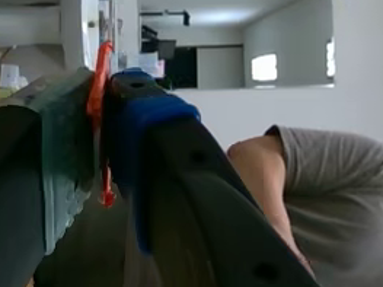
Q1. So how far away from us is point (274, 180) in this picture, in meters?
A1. 0.975 m

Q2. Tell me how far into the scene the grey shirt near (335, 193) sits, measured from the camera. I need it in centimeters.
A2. 102.7 cm

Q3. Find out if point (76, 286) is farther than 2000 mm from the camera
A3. no

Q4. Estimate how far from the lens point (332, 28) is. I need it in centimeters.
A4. 243.2 cm

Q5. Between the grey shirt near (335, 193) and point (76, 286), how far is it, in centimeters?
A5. 51.3 cm

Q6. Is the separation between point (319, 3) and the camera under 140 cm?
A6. no

